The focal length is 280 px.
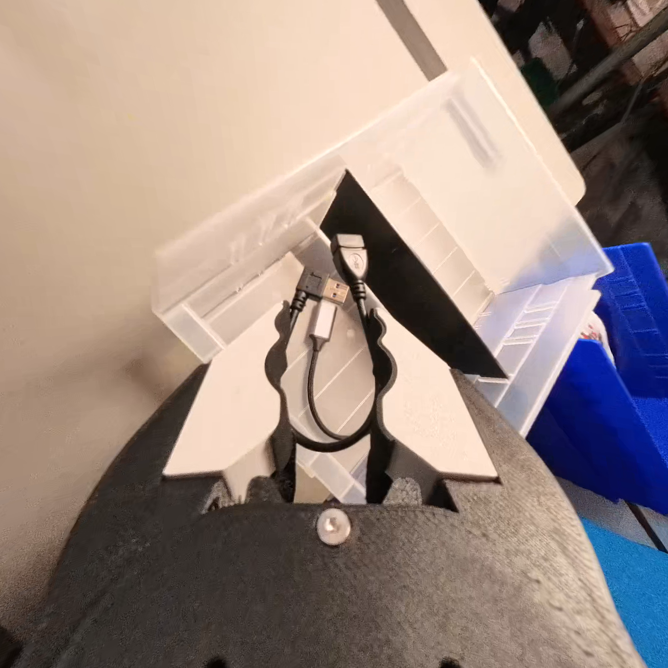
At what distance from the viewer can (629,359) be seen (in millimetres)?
452

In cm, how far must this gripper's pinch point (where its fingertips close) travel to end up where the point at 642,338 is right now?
53.9

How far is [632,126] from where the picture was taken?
7.184 ft

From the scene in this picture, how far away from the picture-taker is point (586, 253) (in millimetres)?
248

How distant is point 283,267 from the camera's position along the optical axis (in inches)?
9.56

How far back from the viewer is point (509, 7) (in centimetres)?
165.1

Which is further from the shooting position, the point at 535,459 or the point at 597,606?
the point at 535,459

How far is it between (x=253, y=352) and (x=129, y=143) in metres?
0.227

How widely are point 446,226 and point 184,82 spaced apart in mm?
280

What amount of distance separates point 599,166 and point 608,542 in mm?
3024

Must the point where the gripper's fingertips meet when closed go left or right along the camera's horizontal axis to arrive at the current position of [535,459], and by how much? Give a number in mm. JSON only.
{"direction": "right", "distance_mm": 50}

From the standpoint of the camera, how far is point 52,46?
7.99 inches

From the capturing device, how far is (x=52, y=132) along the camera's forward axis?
19.6cm

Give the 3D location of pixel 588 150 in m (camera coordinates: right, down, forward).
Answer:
(1.610, -1.165, 1.776)

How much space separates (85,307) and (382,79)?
0.372 m

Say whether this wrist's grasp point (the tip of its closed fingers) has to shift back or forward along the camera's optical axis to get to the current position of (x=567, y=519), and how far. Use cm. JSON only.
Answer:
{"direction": "back", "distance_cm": 9.7}

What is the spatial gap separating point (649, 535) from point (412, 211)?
2.449ft

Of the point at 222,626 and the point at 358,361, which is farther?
the point at 358,361

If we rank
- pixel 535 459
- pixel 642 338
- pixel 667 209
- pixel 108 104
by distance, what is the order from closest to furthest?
pixel 535 459 < pixel 108 104 < pixel 642 338 < pixel 667 209

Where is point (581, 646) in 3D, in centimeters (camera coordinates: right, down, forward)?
(3.5, 4.4, 3.9)

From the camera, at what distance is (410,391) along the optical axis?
86mm

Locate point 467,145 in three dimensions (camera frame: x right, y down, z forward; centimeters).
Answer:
(12.1, -17.1, 25.4)

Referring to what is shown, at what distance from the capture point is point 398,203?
0.300m

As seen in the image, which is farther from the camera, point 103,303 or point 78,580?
point 103,303

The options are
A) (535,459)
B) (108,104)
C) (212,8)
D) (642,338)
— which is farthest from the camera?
(642,338)

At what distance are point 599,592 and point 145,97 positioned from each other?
0.348m

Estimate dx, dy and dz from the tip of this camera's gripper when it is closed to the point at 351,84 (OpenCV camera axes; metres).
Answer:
(0.020, -0.253, 0.145)
